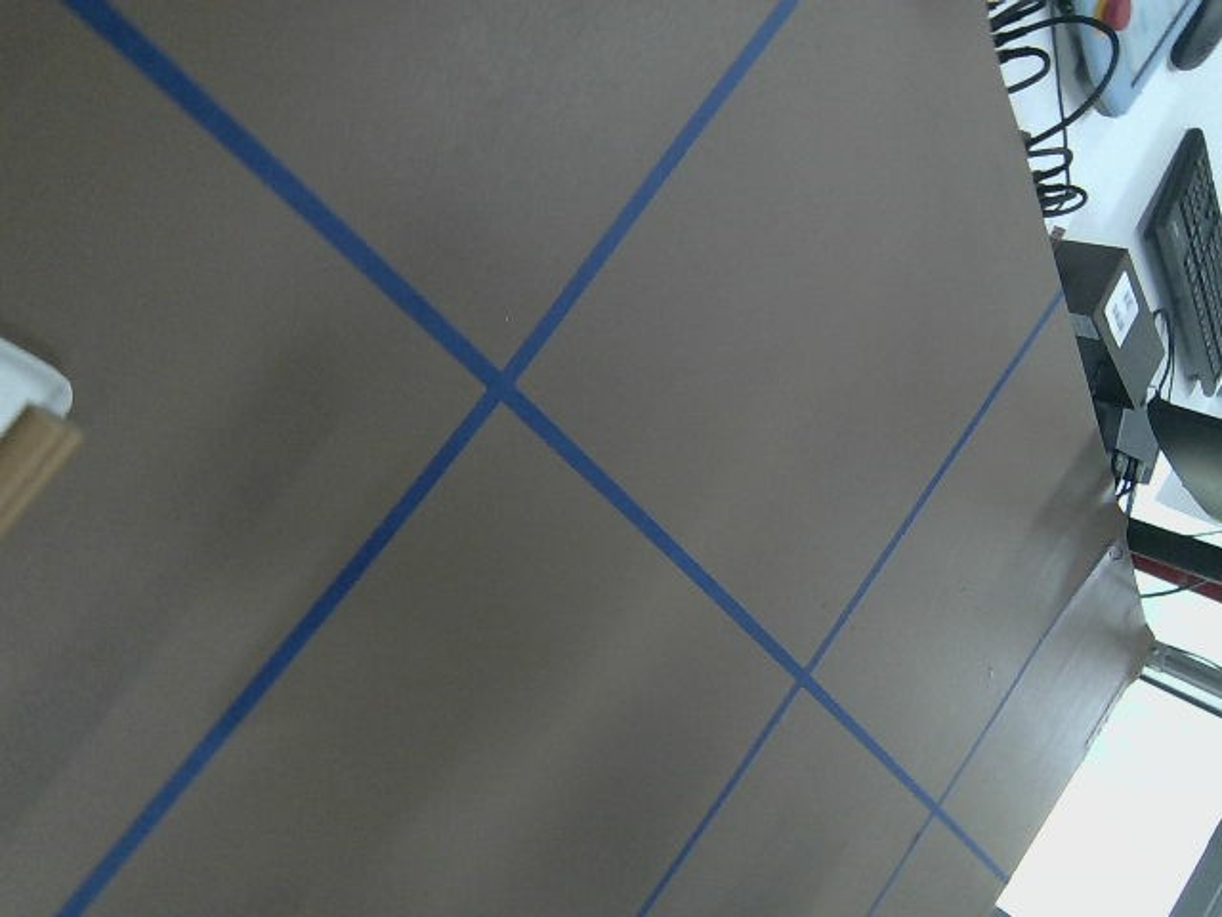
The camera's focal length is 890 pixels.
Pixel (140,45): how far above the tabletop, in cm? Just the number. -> 0.0
